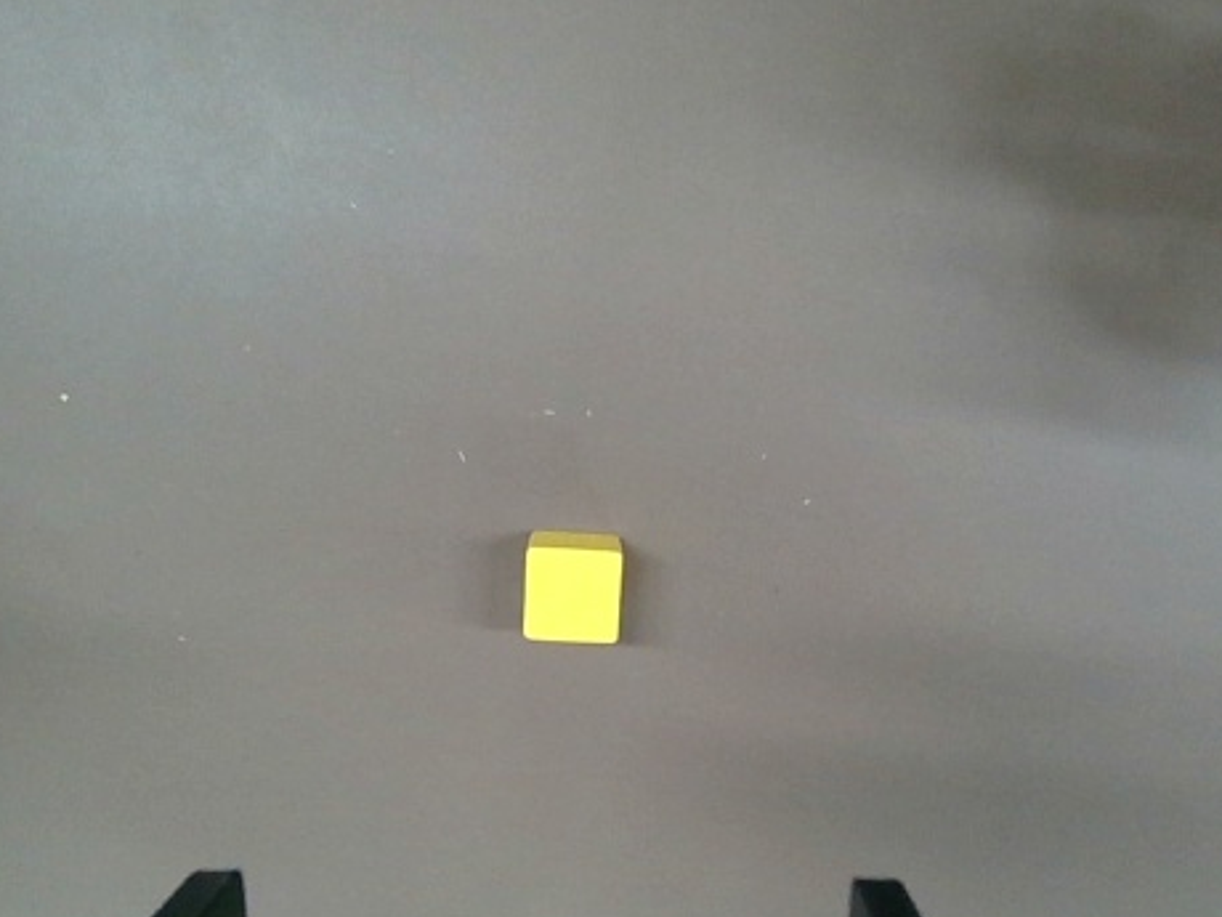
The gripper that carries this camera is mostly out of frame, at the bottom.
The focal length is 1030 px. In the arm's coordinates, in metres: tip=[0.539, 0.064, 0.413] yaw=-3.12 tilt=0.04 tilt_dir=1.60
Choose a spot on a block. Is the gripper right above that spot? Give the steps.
Block: pixel (575, 572)
Spot straight below the gripper: (598, 524)
Gap right in the picture: about -0.012 m
Gap up in the picture: about -0.019 m
Picture right, in the arm's axes = (cos(yaw), sin(yaw)) = (cos(-3.12), sin(-3.12)) = (-1.000, -0.022)
Picture up, in the arm's axes = (-sin(yaw), cos(yaw)) = (0.022, -1.000)
Move = gap right * picture right + gap up * picture up = -0.012 * (-1.000, -0.022) + (-0.019) * (0.022, -1.000) = (0.012, 0.019) m
Target = tip + move = (0.539, 0.064) + (0.012, 0.019) = (0.551, 0.083) m
Distance to move = sqrt(0.012^2 + 0.019^2) = 0.022 m
Lined up (within 0.02 m)? 0.022 >= 0.02, so no
